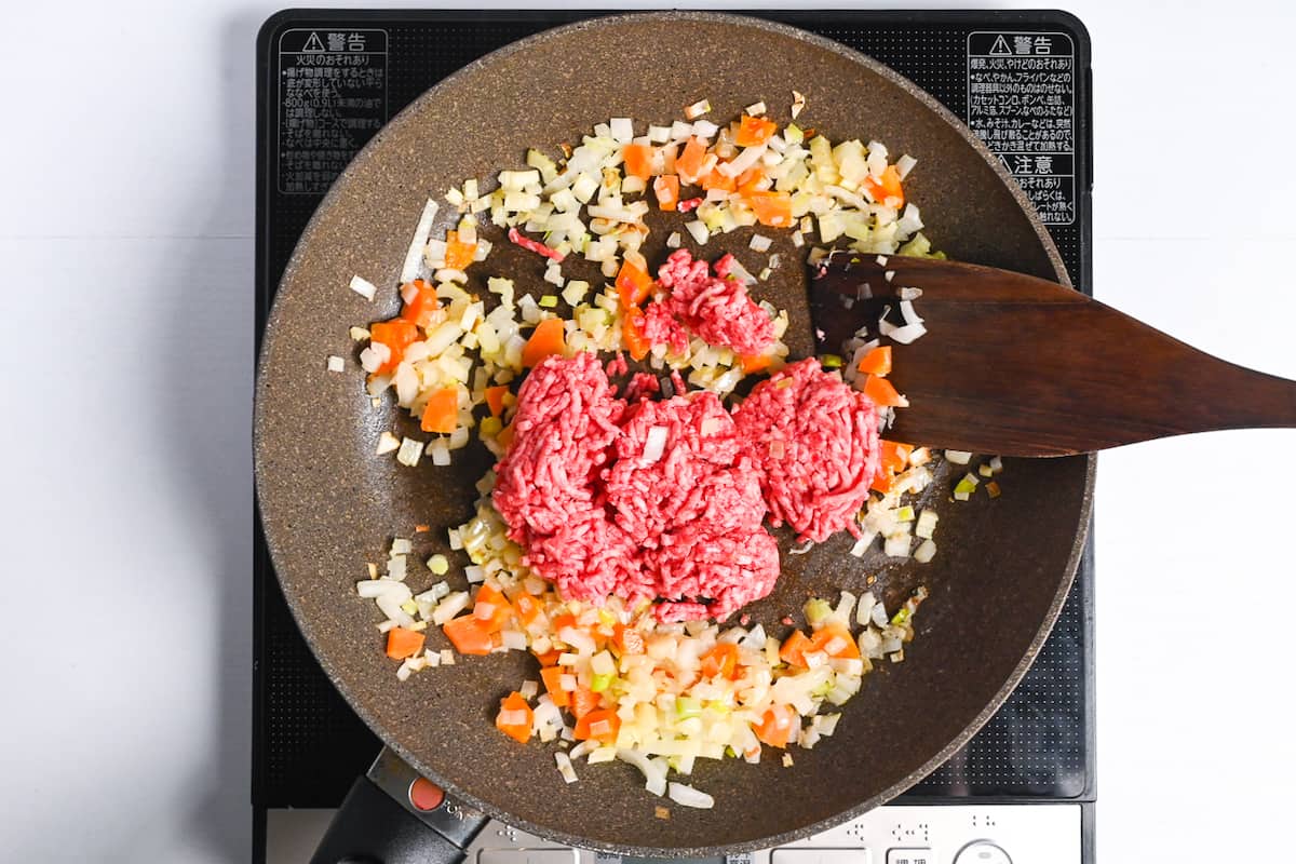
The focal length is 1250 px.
distance from the printed caution label at (1026, 111) to point (306, 463) is roughly 0.27 meters
The straight-line distance between point (1121, 509) and the red ground beef at (680, 488) is 0.17 meters.
The red ground beef at (680, 488) lies at roughly 0.40 meters from the camera.
The segment joining point (460, 356) and point (414, 570) has a length of 0.07 meters.
